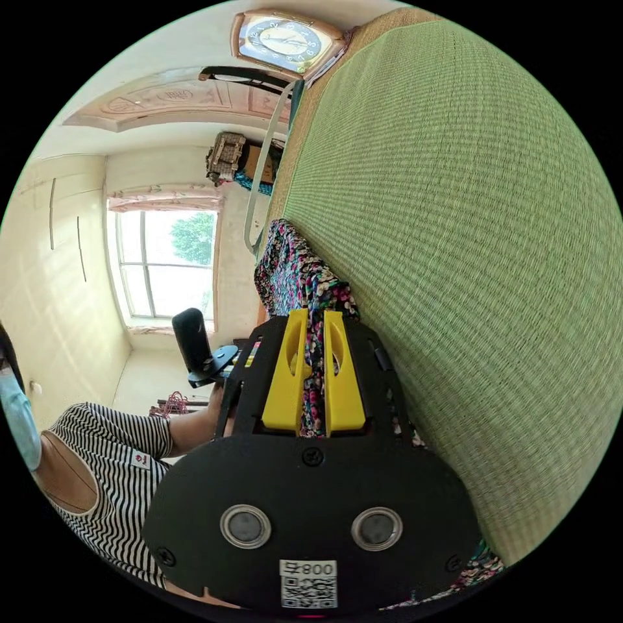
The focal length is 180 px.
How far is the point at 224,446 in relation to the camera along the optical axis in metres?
0.045

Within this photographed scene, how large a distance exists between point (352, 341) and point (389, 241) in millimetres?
76

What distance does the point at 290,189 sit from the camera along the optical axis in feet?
1.183

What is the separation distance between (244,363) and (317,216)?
21.7 centimetres

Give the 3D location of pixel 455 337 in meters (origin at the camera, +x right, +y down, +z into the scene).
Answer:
(0.068, 0.009, 0.073)

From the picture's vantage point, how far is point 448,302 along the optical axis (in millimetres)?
77

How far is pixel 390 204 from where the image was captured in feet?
0.365

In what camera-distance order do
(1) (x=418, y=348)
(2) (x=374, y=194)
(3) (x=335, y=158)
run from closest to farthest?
(1) (x=418, y=348) → (2) (x=374, y=194) → (3) (x=335, y=158)

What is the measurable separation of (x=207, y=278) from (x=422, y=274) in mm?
2714

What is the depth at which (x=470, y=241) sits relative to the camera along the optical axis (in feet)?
0.210

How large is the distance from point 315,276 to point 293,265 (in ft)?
0.284

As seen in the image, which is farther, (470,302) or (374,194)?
(374,194)

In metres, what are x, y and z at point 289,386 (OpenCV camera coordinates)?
(-0.010, 0.027, 0.072)

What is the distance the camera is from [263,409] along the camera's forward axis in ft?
0.208

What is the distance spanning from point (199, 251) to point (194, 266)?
0.228 meters

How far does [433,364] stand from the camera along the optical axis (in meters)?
0.082

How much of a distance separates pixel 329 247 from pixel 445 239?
0.130 metres

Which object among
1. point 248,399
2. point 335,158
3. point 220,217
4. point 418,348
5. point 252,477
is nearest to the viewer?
point 252,477

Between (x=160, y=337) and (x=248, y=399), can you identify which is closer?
(x=248, y=399)

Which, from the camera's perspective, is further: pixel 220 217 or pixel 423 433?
pixel 220 217

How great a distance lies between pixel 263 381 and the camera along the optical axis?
0.073 metres

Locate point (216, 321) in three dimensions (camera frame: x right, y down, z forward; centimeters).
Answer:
(-151.3, 3.0, 262.0)

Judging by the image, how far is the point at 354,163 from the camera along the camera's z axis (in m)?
0.149
